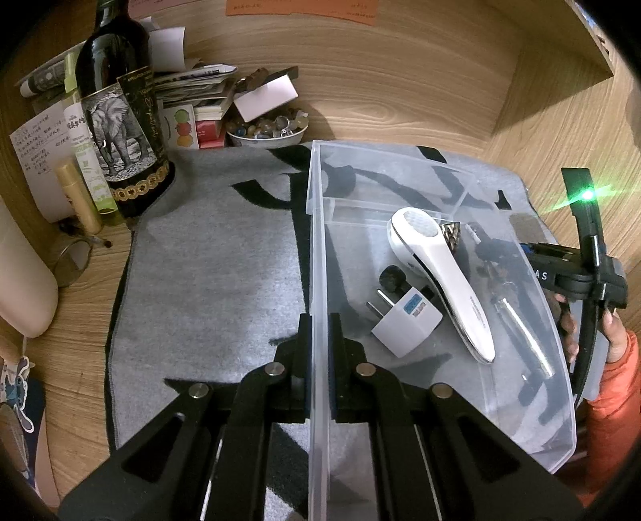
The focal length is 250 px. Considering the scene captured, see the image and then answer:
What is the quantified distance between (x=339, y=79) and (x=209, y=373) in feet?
1.283

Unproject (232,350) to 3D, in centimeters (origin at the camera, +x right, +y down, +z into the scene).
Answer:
(-5.8, 6.0, 14.8)

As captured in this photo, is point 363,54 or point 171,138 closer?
point 171,138

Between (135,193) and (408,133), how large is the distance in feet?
1.404

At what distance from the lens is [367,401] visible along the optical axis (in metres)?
0.066

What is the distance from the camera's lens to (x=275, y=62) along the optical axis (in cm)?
25.8

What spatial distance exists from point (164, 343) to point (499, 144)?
2.045ft

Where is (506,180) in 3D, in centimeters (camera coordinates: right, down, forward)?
(34.5, -14.6, 34.1)

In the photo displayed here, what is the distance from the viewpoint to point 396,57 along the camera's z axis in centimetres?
27.0

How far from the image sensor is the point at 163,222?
19.6 cm

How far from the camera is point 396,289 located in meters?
0.179

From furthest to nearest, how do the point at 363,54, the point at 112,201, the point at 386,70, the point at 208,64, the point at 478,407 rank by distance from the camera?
the point at 386,70
the point at 363,54
the point at 208,64
the point at 112,201
the point at 478,407

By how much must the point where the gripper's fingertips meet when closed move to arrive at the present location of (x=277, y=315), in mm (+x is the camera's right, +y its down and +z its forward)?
(-30, 5, 39)

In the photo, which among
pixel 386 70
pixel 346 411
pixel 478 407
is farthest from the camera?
pixel 386 70

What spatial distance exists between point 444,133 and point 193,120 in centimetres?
43.0

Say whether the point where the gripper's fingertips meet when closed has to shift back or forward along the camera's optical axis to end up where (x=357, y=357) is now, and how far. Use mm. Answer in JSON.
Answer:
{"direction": "back", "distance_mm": 45}

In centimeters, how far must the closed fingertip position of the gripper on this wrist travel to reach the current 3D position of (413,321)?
5.5

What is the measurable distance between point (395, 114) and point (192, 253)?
0.377 m

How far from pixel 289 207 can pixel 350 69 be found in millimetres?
246

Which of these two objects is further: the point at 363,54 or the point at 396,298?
the point at 363,54

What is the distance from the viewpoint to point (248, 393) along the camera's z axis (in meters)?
0.063

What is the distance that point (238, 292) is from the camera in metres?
0.176

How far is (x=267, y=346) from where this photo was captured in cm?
15.4

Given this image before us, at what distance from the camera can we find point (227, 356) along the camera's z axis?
145 mm

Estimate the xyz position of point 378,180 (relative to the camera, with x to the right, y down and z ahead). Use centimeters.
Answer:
(5.3, -7.1, 21.1)

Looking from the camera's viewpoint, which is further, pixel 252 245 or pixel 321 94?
pixel 321 94

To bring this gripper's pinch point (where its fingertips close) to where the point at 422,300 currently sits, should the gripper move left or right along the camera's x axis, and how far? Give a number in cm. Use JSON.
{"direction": "right", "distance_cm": 6.3}
